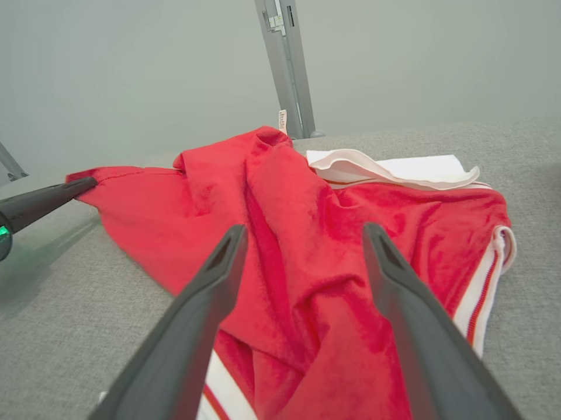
Operator: Work out how far the surface at (475, 328) is from the camera's viewpoint. Answer in millimetres.
Robot: 139
Operator: So is the surface at (83, 405) further from the camera than 70 millimeters, would you say?
Robot: Yes
Operator: How far back from the lens is the surface at (536, 29) in millimetres?
Robot: 431
Operator: Estimate, in the real 3D scene, the distance from the surface at (376, 98) to the surface at (475, 328). Answer in millimetres.
Robot: 546
Operator: which is deeper the surface at (7, 385) or the surface at (127, 238)
Robot: surface at (127, 238)
